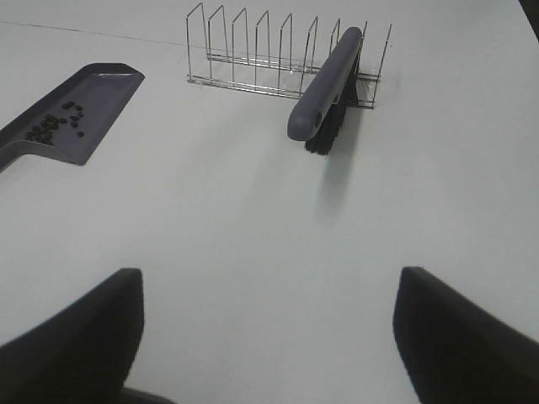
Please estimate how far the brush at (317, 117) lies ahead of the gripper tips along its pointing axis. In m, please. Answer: roughly 0.302 m
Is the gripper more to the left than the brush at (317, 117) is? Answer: yes
